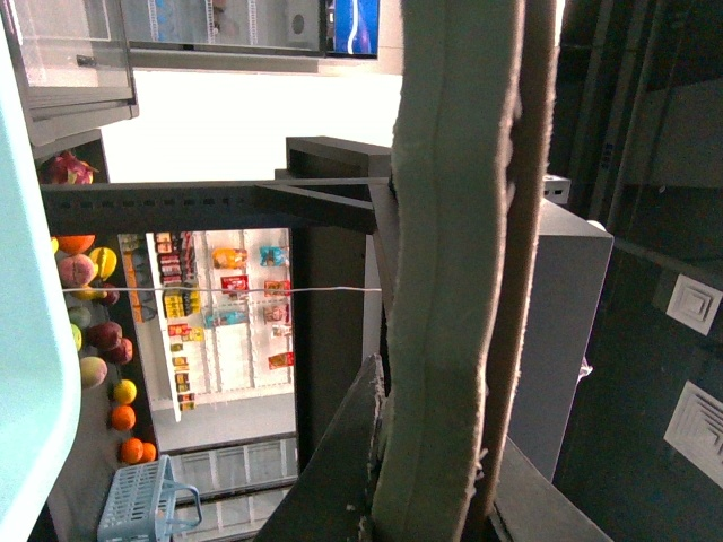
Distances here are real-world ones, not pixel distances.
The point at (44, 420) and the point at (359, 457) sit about 19.3 centimetres from each other.
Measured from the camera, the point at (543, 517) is 6.1 centimetres away.
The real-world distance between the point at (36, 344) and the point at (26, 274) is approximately 3.2 centimetres.
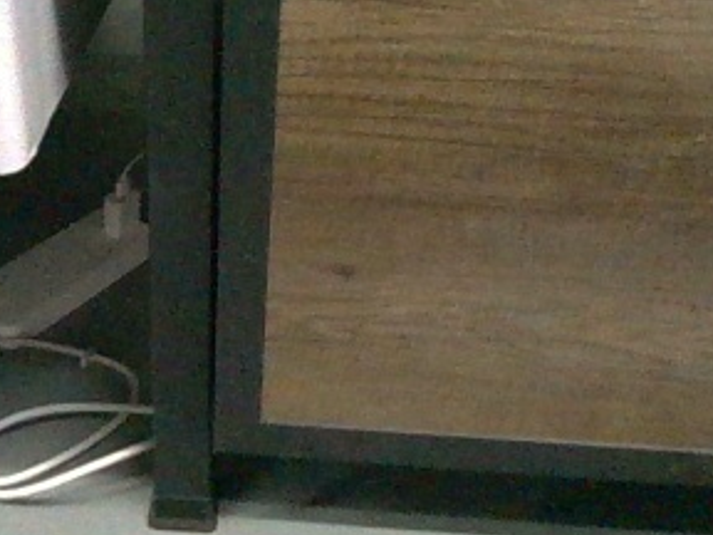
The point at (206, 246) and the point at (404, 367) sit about 14.7 centimetres from each other.
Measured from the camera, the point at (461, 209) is 55.2 centimetres away.
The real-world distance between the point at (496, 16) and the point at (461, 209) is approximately 11.2 centimetres.
